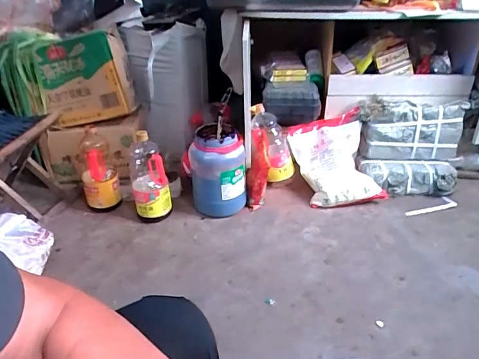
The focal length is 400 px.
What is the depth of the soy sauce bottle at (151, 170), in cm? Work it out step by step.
Edge pixels: (139, 130), (158, 220)
True size ≈ 28.1 cm
Apparent size = √((158 - 139)² + (220 - 130)²) = 92 px
Distance from the camera = focal length · true size / apparent size = 400 · 28.1 / 92 = 122.2 cm
